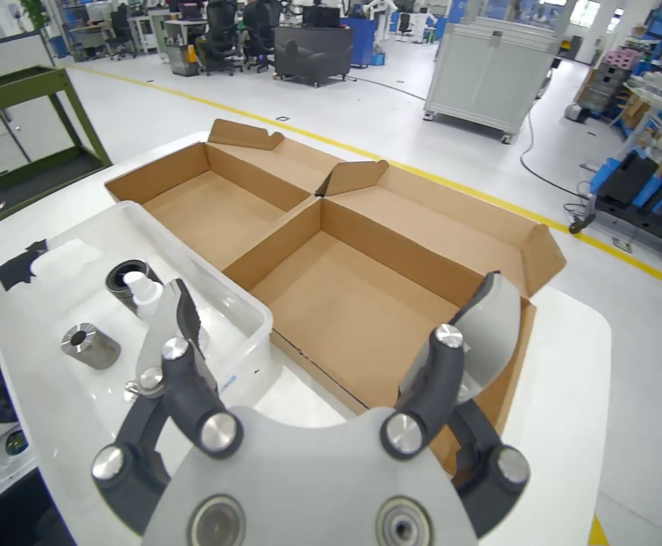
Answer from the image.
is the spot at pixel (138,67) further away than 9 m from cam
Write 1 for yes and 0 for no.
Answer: 0
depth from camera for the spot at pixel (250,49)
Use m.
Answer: That's 3.669 m.
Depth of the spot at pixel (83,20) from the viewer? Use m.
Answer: About 3.892 m from the camera.
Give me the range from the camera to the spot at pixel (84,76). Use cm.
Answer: About 369.9 cm from the camera.
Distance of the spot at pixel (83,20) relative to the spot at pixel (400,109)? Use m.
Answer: Estimated: 6.041 m.
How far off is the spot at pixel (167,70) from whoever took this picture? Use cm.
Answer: 377.1 cm, roughly.
